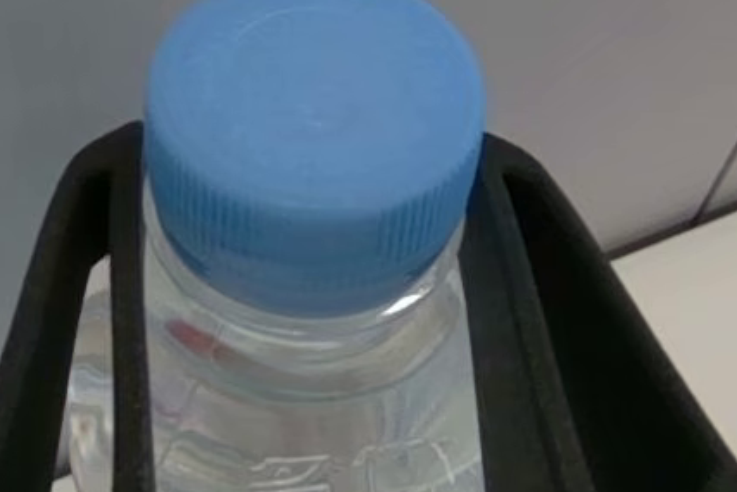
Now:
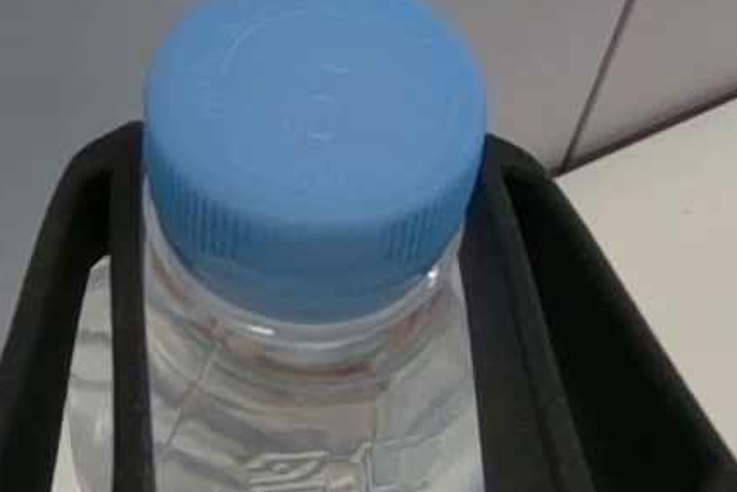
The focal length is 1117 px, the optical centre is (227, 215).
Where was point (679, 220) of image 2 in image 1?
out of view
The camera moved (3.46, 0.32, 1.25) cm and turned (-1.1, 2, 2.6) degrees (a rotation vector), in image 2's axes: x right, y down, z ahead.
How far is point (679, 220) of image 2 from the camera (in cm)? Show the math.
In image 1: out of view, so can't triangulate
Estimated depth ≈ 35.2 cm
